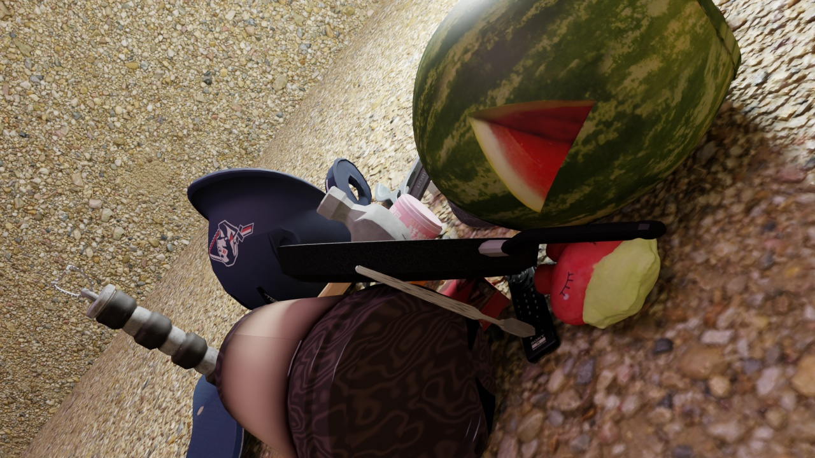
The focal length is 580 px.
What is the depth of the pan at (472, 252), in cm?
45.9
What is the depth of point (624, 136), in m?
0.622
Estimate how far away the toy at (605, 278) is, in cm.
45.7
